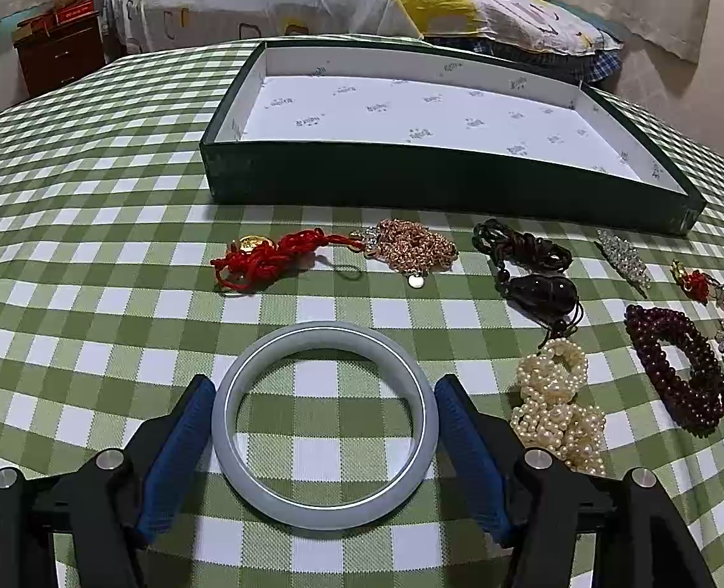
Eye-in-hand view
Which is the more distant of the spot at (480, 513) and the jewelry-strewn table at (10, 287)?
The jewelry-strewn table at (10, 287)
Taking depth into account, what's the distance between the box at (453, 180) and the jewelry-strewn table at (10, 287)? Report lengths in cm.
22.8 centimetres
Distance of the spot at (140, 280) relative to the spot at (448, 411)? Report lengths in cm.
13.2 centimetres
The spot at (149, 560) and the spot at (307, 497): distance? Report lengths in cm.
5.3 centimetres
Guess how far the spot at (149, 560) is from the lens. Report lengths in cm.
8.2 centimetres
